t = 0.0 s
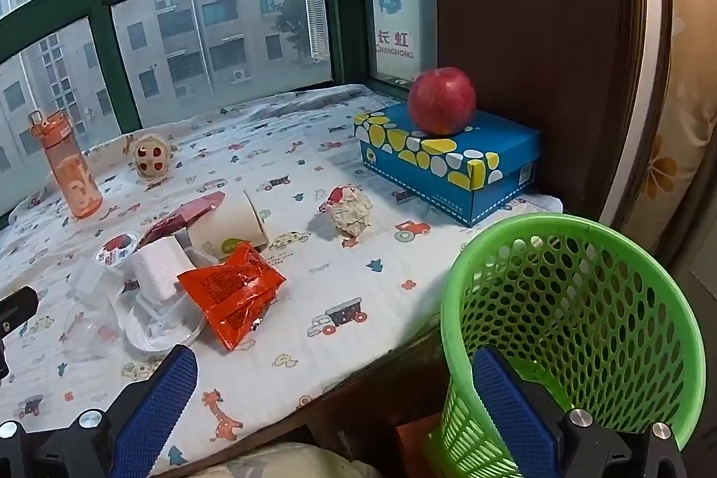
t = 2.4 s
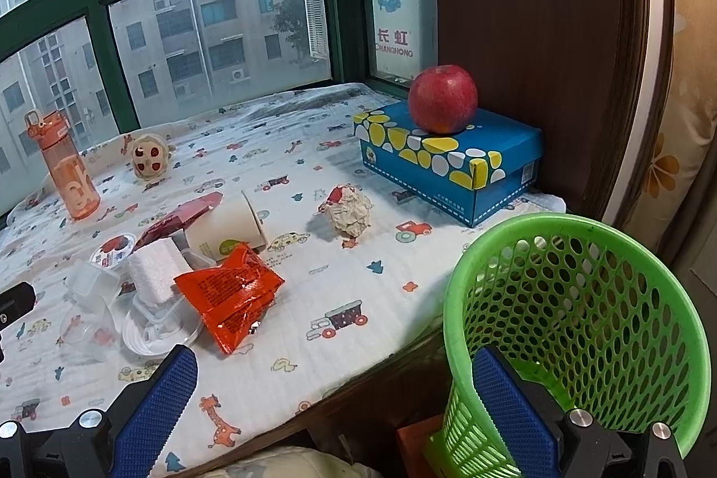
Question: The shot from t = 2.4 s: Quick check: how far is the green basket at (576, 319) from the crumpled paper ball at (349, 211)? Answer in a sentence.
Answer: The crumpled paper ball at (349, 211) lies at a distance from the green basket at (576, 319) of about 12.2 inches.

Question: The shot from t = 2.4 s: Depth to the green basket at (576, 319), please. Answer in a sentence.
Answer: Measured from the camera, the green basket at (576, 319) is 13.1 inches away.

